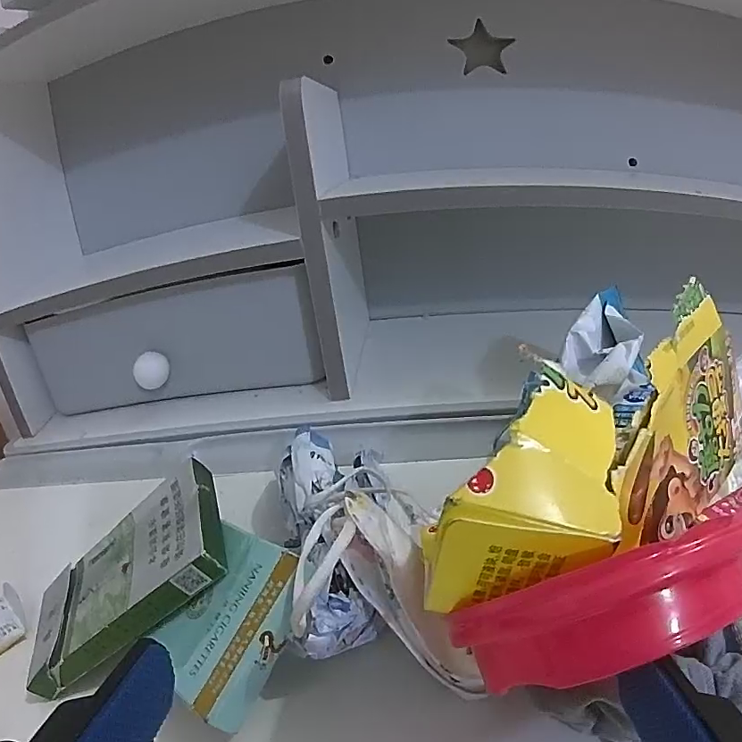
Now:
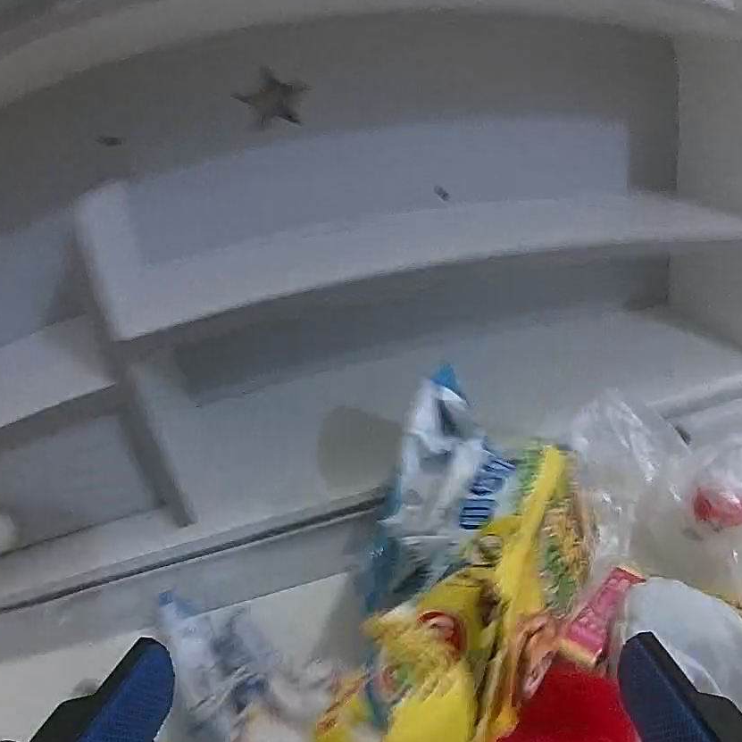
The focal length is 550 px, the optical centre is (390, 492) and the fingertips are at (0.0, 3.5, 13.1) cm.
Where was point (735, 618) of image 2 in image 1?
out of view
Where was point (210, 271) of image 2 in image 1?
[406, 176]
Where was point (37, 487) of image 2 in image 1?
[200, 336]
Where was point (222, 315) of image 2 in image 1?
[412, 193]
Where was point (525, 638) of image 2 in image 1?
[666, 474]
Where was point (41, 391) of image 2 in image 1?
[227, 244]
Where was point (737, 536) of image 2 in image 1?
out of view
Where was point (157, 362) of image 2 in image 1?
[343, 239]
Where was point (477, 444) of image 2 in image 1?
[636, 344]
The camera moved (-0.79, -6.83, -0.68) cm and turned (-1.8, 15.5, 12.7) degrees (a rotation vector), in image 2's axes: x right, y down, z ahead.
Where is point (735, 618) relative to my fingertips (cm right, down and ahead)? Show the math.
In image 1: out of view, so can't triangulate
Estimated depth ~ 17.1 cm
Right of the camera ~ 12.8 cm
Down from the camera ~ 4.7 cm
From the fingertips = (right, down, depth) - fingertips = (12.8, 4.7, 17.1) - (0.0, 3.5, 13.1) = (12.8, 1.2, 4.0) cm
Between the fingers? no
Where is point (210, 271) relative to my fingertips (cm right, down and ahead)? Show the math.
In image 1: (406, 176)
Lens distortion: too large to triangulate
Estimated depth ~ 29.9 cm
Right of the camera ~ -10.8 cm
Down from the camera ~ -13.2 cm
From the fingertips = (right, down, depth) - fingertips = (-10.8, -13.2, 29.9) - (0.0, 3.5, 13.1) = (-10.8, -16.7, 16.8) cm
Between the fingers? no
